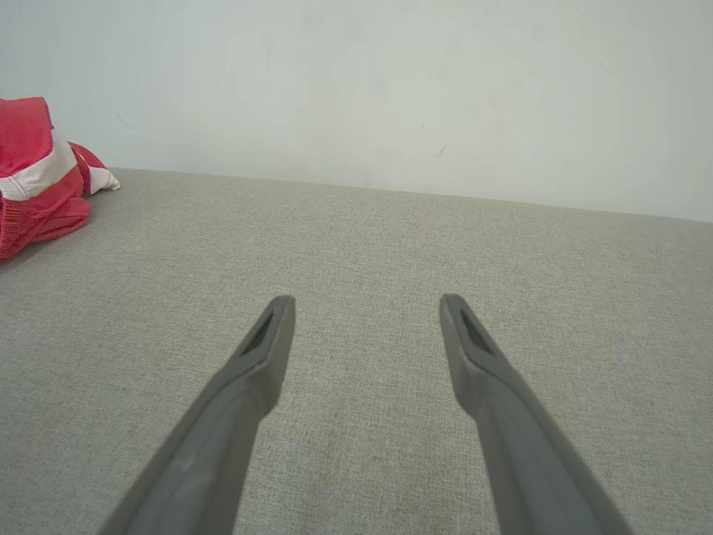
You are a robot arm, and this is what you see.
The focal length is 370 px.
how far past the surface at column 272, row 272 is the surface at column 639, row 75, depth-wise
123 millimeters
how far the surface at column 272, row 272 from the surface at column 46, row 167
229 millimeters
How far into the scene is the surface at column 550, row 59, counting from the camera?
441 millimeters
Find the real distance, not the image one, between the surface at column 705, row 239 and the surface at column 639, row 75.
226 millimeters
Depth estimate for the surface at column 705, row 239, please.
348 millimeters
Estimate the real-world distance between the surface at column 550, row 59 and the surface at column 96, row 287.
551 millimeters
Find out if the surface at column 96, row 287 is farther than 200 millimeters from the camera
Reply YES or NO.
YES
